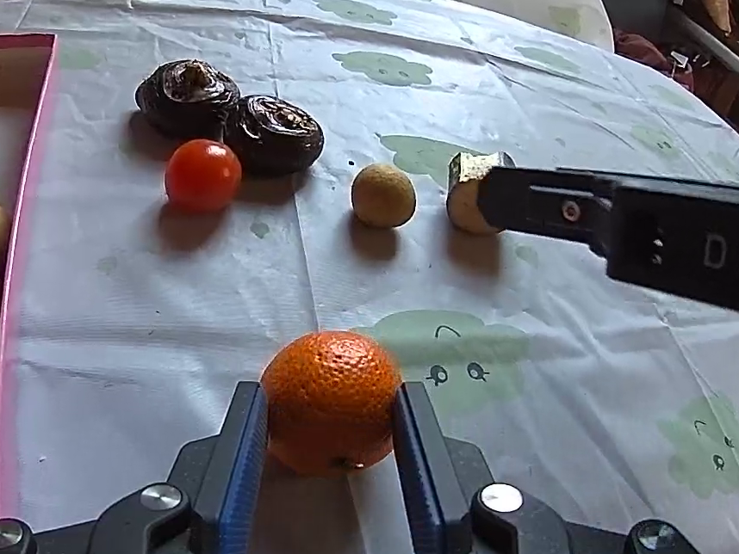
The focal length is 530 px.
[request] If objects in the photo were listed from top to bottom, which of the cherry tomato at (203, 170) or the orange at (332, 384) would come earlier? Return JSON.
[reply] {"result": "the cherry tomato"}
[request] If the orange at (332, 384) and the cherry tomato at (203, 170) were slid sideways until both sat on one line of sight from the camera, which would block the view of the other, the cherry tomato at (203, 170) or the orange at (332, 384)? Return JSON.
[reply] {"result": "the orange"}
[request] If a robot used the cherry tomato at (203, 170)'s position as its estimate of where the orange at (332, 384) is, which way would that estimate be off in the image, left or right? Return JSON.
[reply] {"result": "left"}
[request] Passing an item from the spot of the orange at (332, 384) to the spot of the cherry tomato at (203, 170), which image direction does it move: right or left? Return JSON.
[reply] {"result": "left"}
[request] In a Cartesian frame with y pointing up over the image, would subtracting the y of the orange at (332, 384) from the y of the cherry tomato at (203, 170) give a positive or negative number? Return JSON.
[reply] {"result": "positive"}
